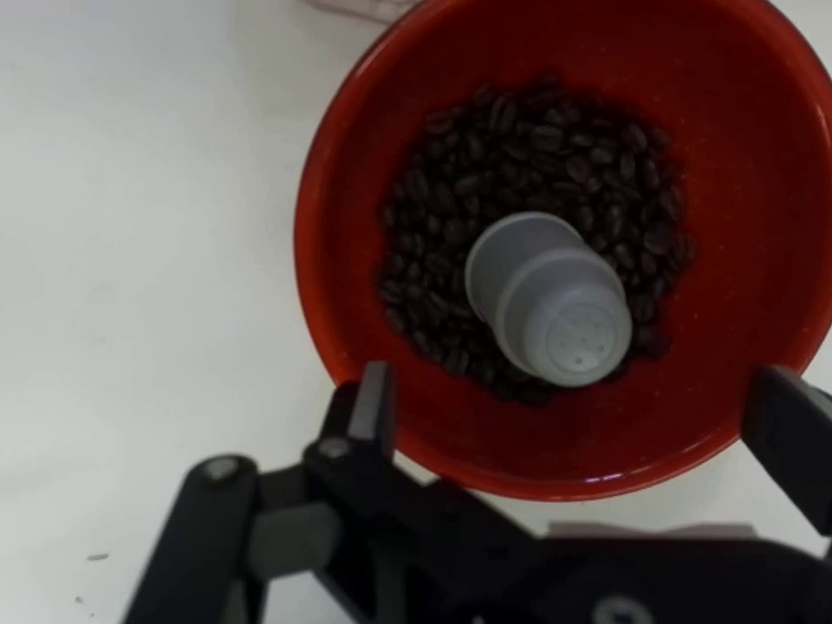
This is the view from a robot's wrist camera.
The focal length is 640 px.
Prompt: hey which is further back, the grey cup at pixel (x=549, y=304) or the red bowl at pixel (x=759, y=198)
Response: the red bowl

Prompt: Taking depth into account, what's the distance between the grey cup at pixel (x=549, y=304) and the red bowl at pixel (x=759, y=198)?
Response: 9.4 centimetres

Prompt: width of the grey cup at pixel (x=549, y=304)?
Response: 3.9 centimetres

